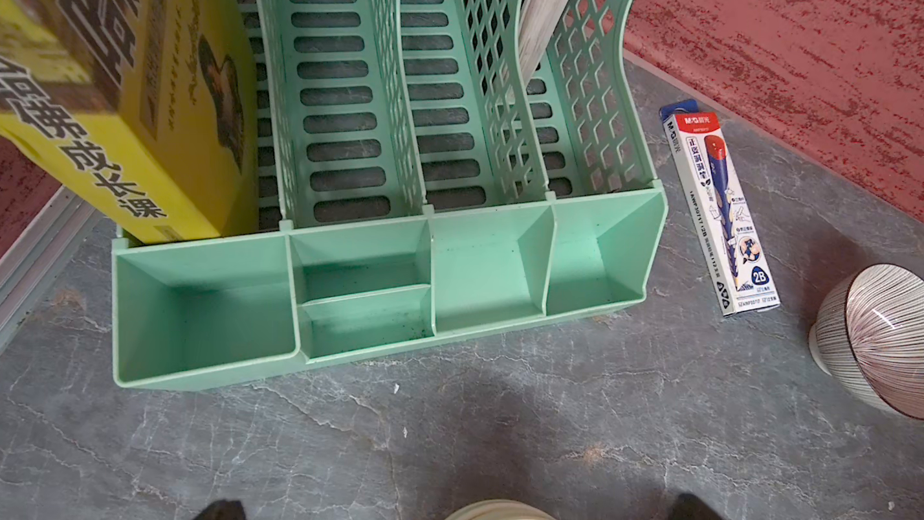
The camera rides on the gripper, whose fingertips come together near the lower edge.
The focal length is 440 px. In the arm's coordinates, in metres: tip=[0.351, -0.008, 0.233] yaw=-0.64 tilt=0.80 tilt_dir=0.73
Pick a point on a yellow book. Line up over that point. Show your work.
Yellow book: pixel (59, 54)
Where the gripper would land: (388, 449)
Gap right in the picture ≈ -0.104 m
Gap up in the picture ≈ 0.105 m
Picture right, in the arm's axes = (cos(yaw), sin(yaw)) = (cos(-0.64), sin(-0.64)) = (0.802, -0.597)
Picture up, in the arm's axes = (-sin(yaw), cos(yaw)) = (0.597, 0.802)
Move = gap right · picture right + gap up · picture up = -0.104 · (0.802, -0.597) + 0.105 · (0.597, 0.802) = (-0.021, 0.146) m
Goal = tip + move = (0.351, -0.008) + (-0.021, 0.146) = (0.330, 0.138) m
Distance to move = √((-0.021)² + 0.146²) = 0.148 m
Lined up already (within 0.02 m)? 0.148 ≥ 0.02, so no
